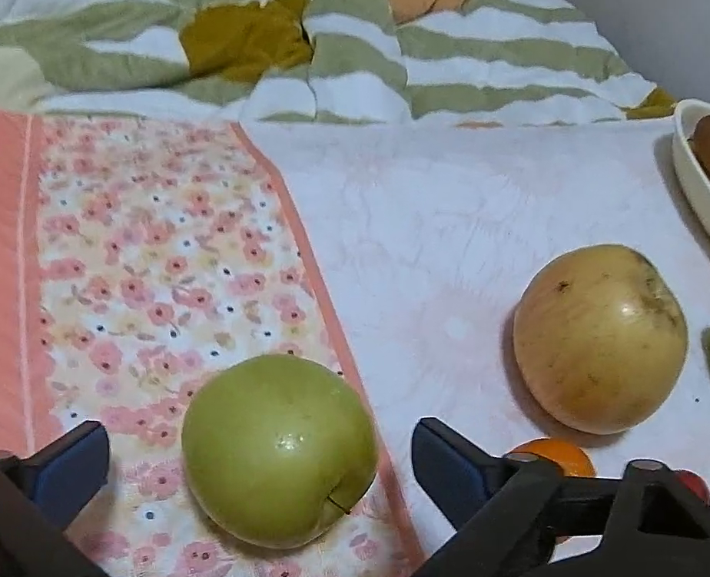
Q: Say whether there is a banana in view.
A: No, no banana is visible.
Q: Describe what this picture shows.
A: A green apple sits between dark gripper fingers on floral fabric, with a yellowish round fruit, a partly hidden orange item, a bit of something red and the edge of a white bowl to the right, and a green-and-white striped cloth behind.
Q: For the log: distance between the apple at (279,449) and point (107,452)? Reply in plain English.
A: Around 1.7 inches.
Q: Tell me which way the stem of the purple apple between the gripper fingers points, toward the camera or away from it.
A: The apple is green, not purple; its stem points toward the camera.
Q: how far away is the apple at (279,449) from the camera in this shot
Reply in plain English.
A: 5.3 inches.
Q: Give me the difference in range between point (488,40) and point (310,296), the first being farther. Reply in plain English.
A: I'd say 22.7 inches.
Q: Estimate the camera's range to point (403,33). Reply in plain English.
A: Depth: 29.4 inches.
